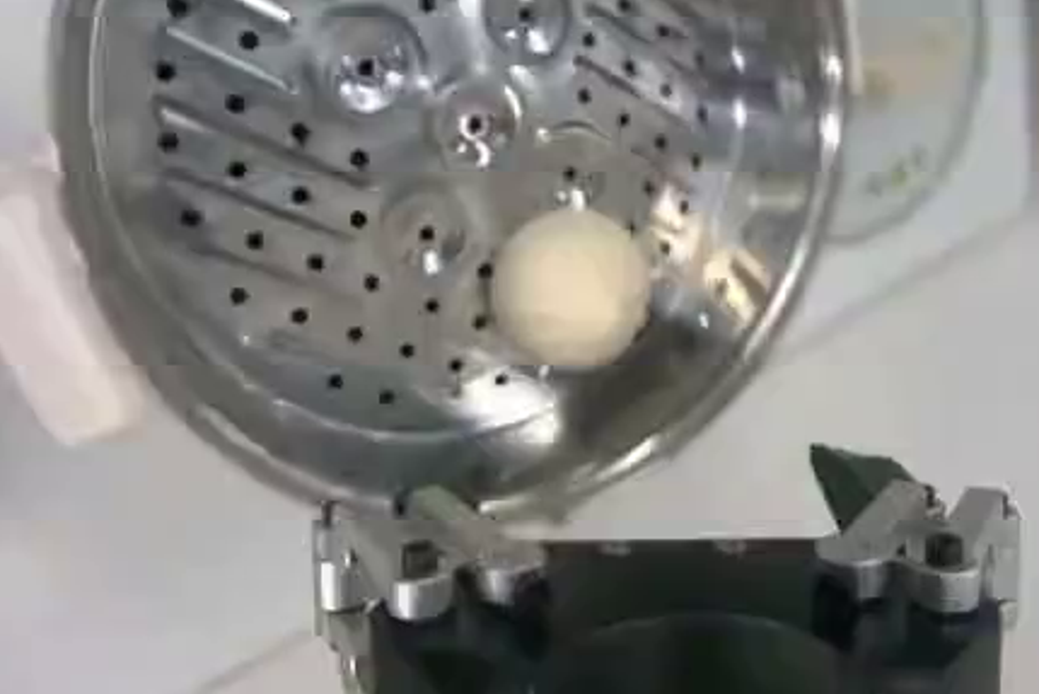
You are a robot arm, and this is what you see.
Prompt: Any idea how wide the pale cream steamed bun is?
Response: 2.7 inches

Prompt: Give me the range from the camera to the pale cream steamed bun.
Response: 13.3 inches

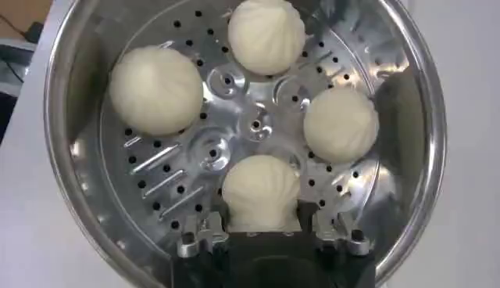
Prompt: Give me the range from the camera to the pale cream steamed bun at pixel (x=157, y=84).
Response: 7.4 inches

